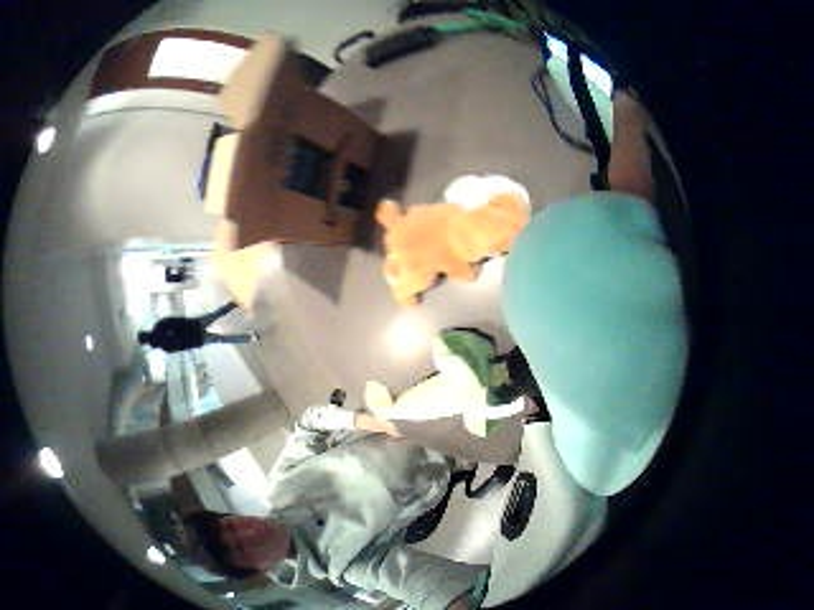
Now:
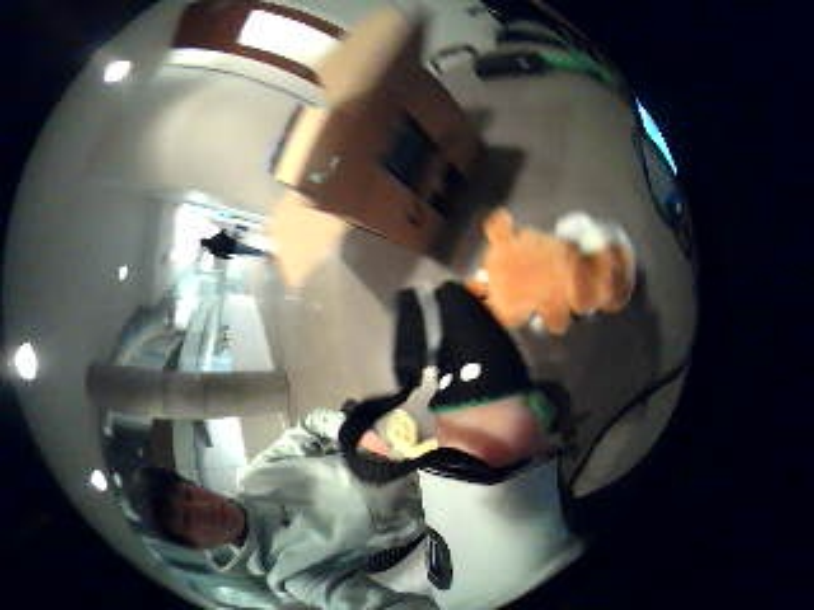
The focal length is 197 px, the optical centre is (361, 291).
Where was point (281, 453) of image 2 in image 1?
[292, 460]
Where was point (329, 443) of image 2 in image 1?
[331, 436]
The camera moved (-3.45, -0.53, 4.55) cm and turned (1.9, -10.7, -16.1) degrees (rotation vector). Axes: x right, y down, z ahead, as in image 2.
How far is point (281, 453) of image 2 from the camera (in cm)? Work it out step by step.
In image 1: (292, 460)
Lens distortion: too large to triangulate
Depth ≈ 45.1 cm
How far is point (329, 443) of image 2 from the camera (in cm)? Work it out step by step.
In image 1: (331, 436)
Lens distortion: too large to triangulate
Depth ≈ 50.8 cm
